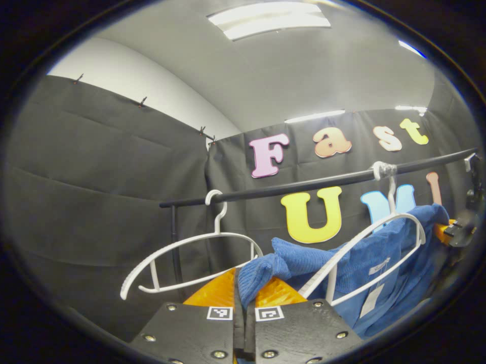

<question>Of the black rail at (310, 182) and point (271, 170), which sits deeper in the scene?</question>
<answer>Point (271, 170).</answer>
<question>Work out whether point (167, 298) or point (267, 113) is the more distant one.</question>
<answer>Point (267, 113).</answer>
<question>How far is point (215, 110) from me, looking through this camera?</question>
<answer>213.8 centimetres.</answer>
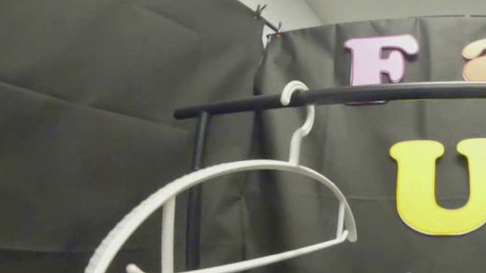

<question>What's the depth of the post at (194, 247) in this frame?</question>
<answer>37.3 centimetres.</answer>
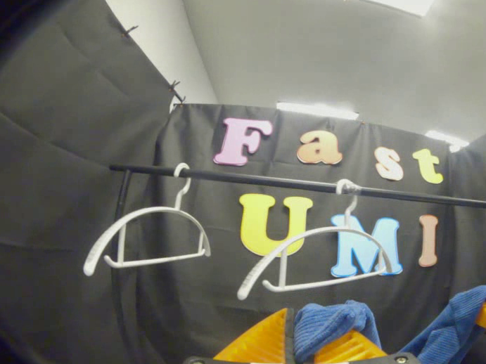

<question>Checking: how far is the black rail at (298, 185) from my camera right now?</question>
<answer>38.4 centimetres.</answer>
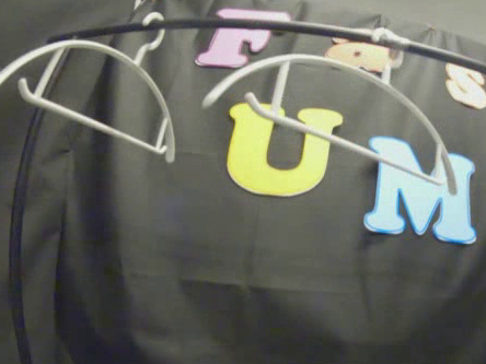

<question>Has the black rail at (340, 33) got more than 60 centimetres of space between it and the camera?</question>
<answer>Nope.</answer>
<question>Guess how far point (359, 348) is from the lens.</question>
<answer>73.2 centimetres.</answer>
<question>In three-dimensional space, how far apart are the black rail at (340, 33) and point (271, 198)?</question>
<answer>57.2 centimetres.</answer>
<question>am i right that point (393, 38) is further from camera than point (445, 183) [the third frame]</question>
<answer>Yep.</answer>
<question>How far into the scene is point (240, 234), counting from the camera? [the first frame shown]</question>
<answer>94.0 centimetres.</answer>
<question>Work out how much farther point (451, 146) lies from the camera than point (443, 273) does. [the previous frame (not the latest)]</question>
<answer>23.3 centimetres.</answer>
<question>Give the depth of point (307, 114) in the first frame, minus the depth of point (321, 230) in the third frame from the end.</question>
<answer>167.2 centimetres.</answer>
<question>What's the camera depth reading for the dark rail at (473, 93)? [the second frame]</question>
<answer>20.3 centimetres.</answer>
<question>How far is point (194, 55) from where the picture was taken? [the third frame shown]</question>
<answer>193.8 centimetres.</answer>
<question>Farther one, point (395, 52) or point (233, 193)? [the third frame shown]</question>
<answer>Point (395, 52).</answer>
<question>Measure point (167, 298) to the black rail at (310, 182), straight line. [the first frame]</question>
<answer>97.5 centimetres.</answer>
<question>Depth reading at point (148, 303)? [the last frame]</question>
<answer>84.8 centimetres.</answer>
